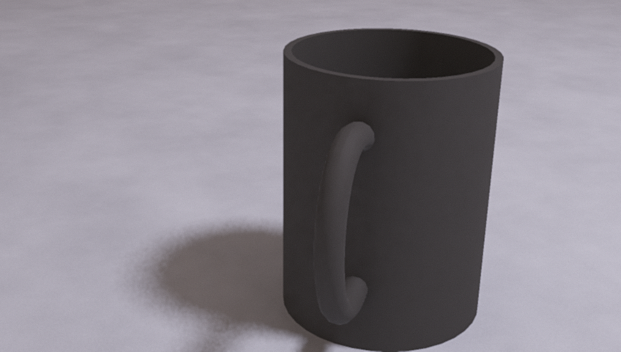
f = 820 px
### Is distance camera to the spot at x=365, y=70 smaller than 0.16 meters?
No

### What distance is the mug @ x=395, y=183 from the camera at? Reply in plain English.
About 0.280 meters.

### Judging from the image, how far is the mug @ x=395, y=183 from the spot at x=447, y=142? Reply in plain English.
Roughly 0.022 meters.

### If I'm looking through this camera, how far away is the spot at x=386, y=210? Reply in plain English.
About 0.284 meters from the camera.

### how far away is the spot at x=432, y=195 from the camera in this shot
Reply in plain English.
That's 0.284 meters.

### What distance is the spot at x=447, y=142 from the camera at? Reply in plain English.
I'd say 0.278 meters.

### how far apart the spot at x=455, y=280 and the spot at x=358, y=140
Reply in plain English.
Somewhere around 0.077 meters.

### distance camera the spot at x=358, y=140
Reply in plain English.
That's 0.259 meters.

